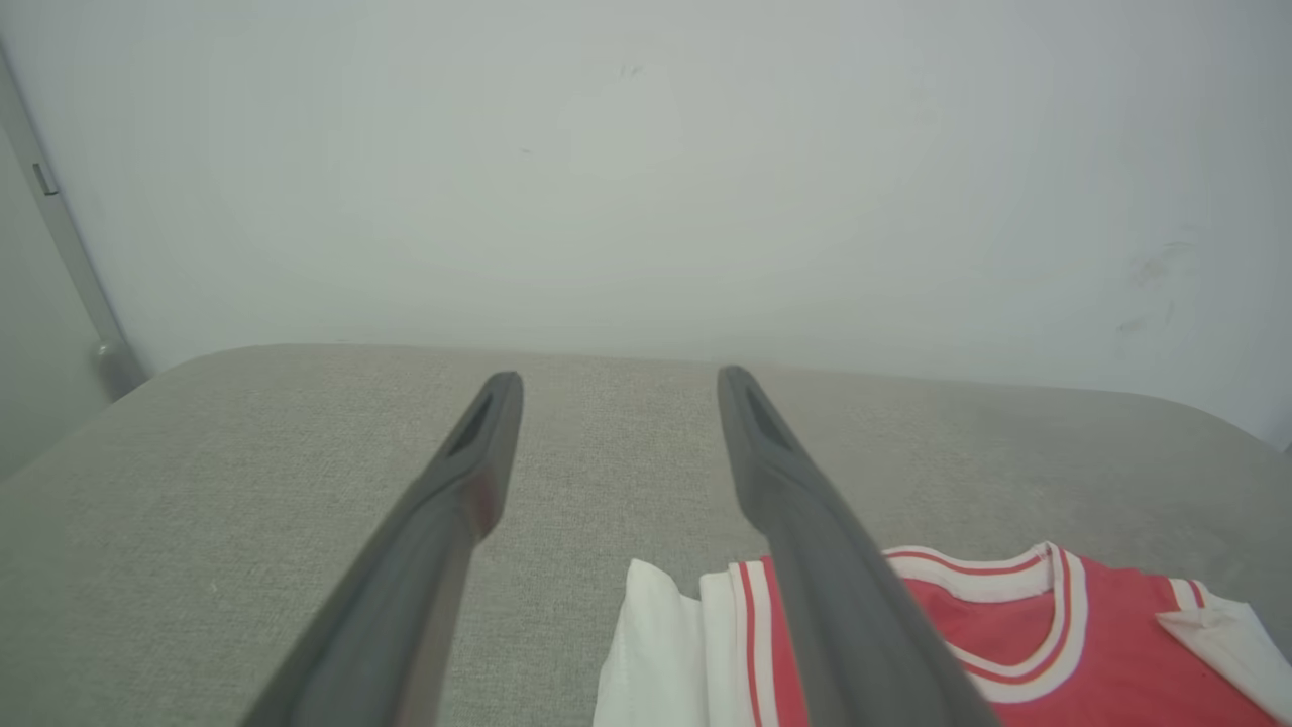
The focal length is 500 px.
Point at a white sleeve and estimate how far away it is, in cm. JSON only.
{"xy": [652, 690], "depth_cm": 21.6}
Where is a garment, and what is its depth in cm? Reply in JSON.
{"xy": [1155, 654], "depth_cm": 23.6}
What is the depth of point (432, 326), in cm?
64.1
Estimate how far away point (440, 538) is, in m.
0.068
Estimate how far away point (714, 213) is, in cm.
58.3
